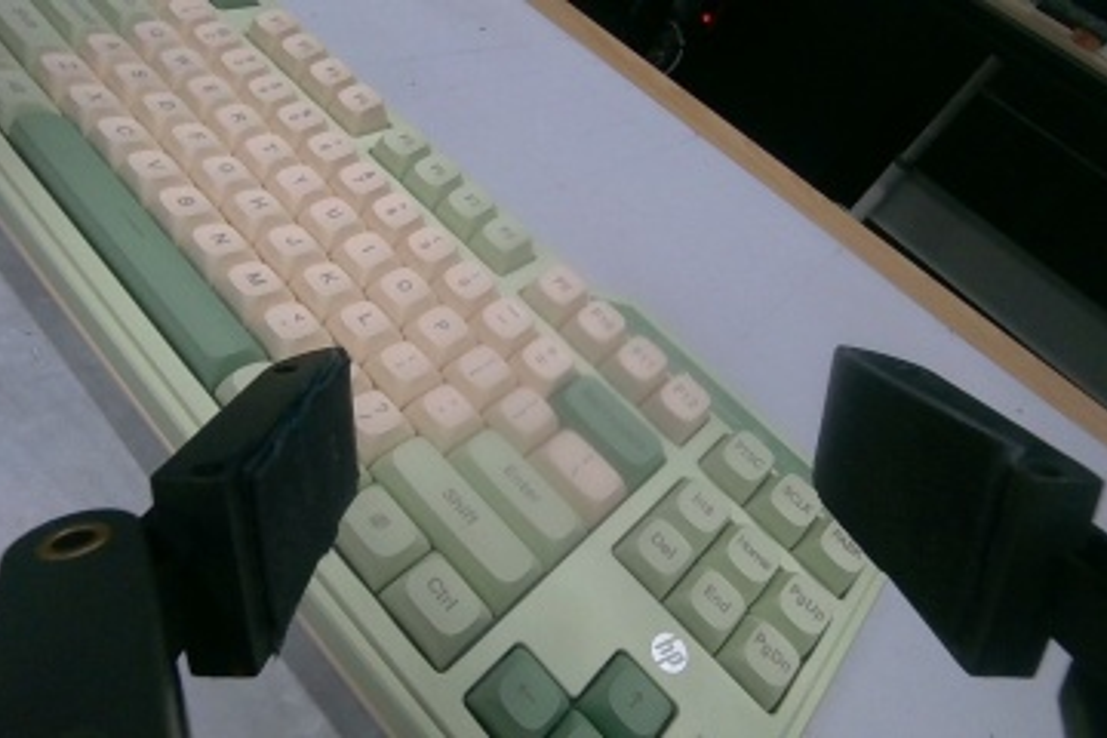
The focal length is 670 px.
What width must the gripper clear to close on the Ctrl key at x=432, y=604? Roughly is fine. 0.02 m
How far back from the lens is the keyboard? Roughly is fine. 0.18 m
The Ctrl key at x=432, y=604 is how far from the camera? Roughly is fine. 0.16 m
